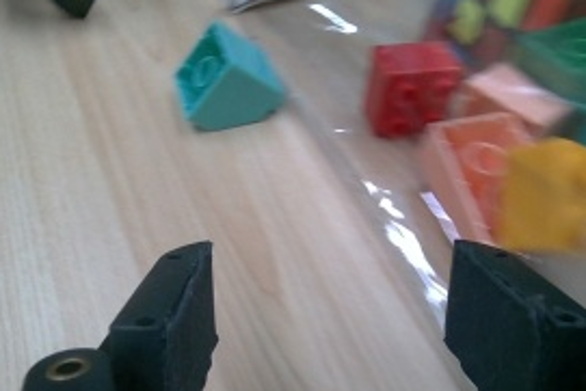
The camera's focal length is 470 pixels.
Grasp planning: width of the teal block at [225, 78]? No need to be exact.
0.04 m

The teal block at [225, 78] — depth? No need to be exact.
0.18 m

